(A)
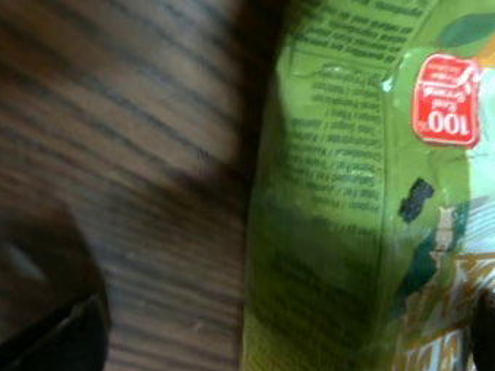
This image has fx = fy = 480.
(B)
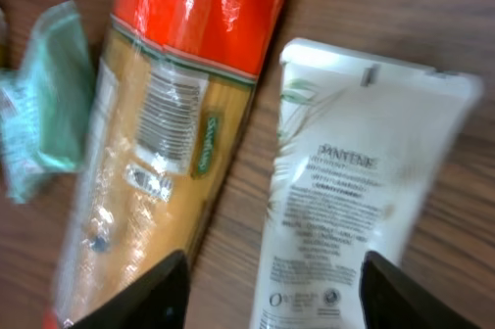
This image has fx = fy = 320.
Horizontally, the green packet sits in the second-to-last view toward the right.
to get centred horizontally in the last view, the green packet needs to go right.
